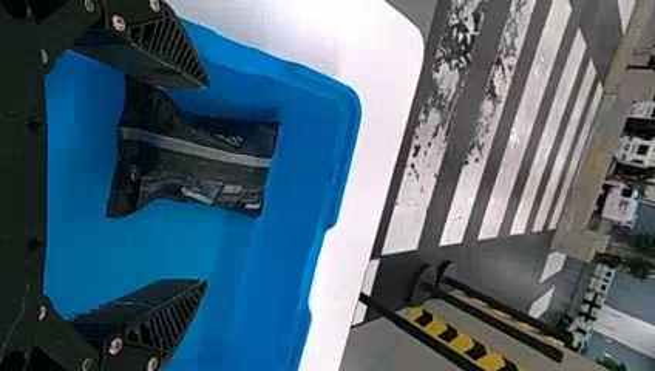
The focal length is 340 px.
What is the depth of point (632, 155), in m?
6.969
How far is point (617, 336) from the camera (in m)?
9.261
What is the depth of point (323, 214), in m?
0.289
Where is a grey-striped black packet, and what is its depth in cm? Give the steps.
Pixel: (193, 158)
Endpoints: (119, 147), (268, 172)
Size in pixels = √((268 - 119)² + (172 - 147)²) = 151 px
True size ≈ 10.4 cm
Depth = focal length × true size / size in pixels = 340 × 10.4 / 151 = 23.4 cm
